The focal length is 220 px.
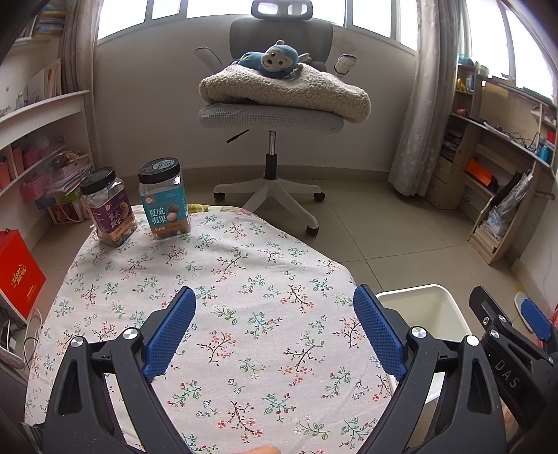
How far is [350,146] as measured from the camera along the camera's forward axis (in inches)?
51.16

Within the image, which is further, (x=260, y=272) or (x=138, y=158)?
(x=138, y=158)

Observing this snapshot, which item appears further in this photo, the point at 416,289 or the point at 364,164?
the point at 364,164

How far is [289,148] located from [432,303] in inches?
45.68

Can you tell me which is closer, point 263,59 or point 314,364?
point 314,364

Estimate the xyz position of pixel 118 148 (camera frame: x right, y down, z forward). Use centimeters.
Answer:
(-98.9, -52.1, 102.2)

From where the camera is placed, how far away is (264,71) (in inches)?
22.73

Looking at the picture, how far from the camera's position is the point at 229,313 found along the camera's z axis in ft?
1.028

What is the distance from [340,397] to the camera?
0.210 m

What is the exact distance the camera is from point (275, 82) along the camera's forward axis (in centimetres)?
52.6

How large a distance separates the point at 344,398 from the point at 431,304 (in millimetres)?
309

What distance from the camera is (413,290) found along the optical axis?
354mm

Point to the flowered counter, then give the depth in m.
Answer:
(243, 265), 0.400 m

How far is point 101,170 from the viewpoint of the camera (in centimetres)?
35.6

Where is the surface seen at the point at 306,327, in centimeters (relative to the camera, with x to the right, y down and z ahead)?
(4.7, 14.5, 30.0)

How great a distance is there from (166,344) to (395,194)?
1.575m

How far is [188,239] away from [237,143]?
938 mm

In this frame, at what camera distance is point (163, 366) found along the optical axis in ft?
0.201
